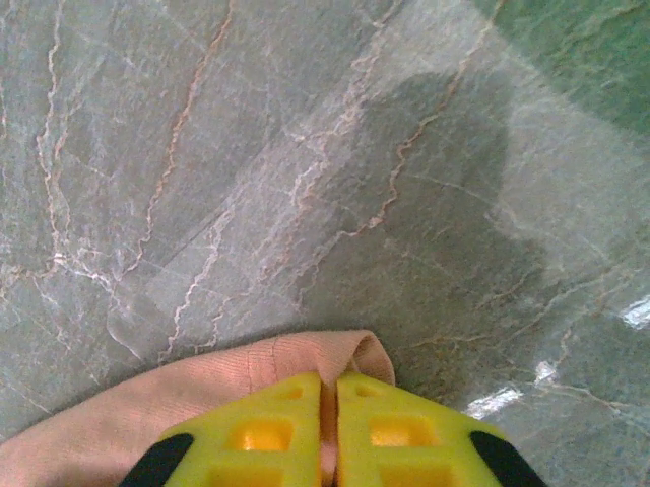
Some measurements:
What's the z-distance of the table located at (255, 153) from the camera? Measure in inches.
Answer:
3.4 inches
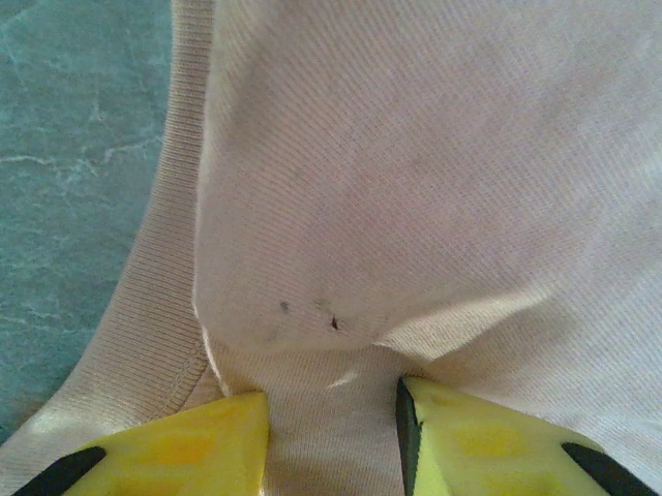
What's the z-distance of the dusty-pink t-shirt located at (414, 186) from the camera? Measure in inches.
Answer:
2.9 inches
